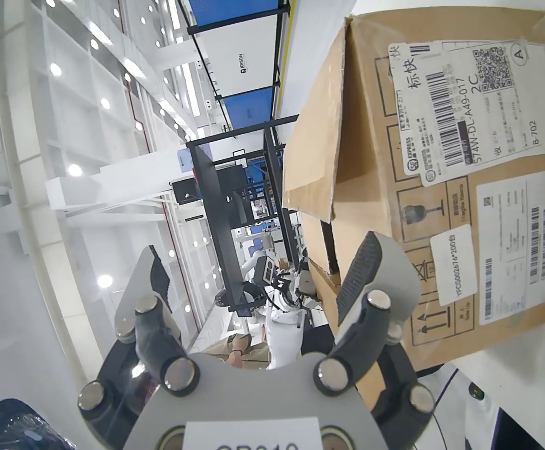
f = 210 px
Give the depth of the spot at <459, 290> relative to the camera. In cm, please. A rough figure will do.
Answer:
13 centimetres.
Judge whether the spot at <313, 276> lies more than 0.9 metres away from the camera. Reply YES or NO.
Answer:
NO.
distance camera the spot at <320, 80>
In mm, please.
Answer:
166 millimetres.
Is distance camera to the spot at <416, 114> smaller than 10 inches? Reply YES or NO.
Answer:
YES.
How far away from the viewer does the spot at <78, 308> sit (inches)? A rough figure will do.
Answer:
117 inches.
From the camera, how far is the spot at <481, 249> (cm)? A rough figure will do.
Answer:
13 centimetres.
